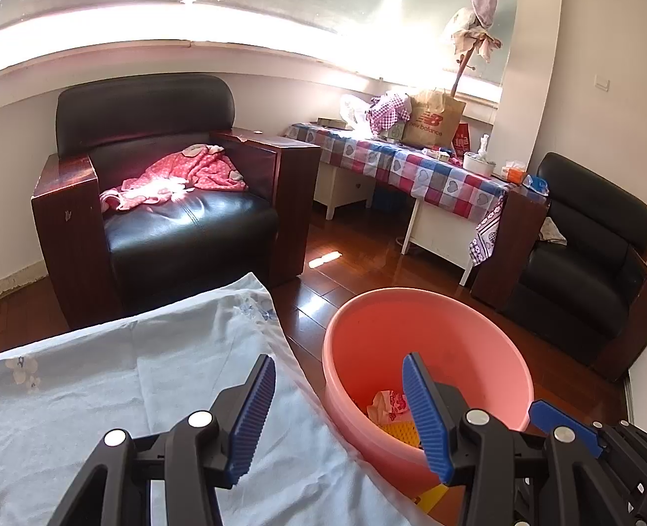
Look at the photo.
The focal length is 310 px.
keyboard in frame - no
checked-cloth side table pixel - (418,170)
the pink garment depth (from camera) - 41 inches
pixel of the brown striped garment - not found
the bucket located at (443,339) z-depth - 14 inches
